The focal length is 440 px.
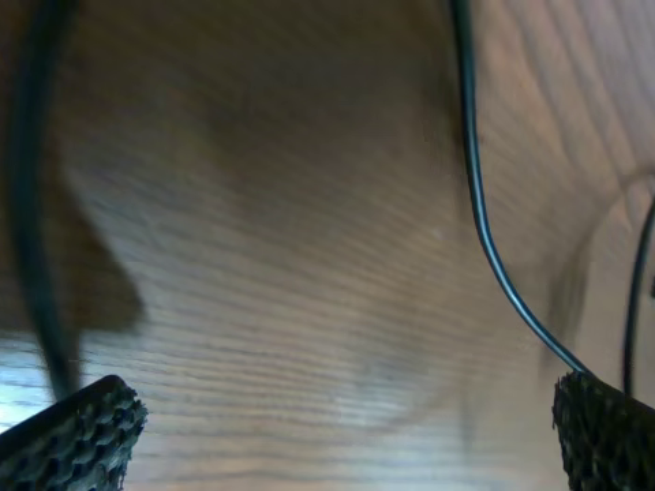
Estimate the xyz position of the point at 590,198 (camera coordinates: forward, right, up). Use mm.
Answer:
(214, 131, 23)

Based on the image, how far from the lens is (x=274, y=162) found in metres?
0.116

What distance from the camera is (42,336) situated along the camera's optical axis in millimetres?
100

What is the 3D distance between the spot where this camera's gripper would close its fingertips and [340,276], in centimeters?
5.3

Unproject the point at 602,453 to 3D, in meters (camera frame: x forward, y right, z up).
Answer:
(0.078, 0.050, -0.038)

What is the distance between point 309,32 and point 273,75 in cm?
1.4

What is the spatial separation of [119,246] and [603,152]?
213 mm

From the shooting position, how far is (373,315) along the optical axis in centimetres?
15.7

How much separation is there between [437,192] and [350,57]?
0.058 meters

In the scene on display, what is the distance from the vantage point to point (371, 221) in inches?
5.57

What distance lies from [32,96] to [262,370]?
93 mm

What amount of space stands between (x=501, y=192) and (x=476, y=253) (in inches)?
1.02

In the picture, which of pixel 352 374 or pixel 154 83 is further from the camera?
pixel 352 374

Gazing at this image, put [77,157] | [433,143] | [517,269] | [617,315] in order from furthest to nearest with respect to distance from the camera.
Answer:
[617,315]
[517,269]
[433,143]
[77,157]

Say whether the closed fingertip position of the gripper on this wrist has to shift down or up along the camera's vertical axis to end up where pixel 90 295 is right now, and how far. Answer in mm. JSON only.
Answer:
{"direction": "up", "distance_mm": 22}

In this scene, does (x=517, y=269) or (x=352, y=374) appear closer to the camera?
(x=352, y=374)

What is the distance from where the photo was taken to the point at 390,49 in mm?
123

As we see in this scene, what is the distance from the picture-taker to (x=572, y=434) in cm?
8.6

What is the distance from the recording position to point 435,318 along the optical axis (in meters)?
0.178

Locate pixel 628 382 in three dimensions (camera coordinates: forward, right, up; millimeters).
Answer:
(361, 254, -116)

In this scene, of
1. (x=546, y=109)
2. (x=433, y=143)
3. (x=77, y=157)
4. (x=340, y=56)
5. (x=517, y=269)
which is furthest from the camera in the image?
(x=517, y=269)

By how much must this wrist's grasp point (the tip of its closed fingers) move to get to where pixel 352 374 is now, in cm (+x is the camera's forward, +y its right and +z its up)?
(6.8, 0.7, -1.4)

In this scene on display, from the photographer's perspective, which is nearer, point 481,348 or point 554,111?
point 554,111

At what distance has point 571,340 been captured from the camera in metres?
0.261

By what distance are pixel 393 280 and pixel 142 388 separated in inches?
3.37

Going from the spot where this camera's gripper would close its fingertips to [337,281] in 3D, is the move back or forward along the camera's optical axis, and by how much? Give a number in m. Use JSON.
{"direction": "forward", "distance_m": 0.047}

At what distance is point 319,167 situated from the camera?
0.124 m
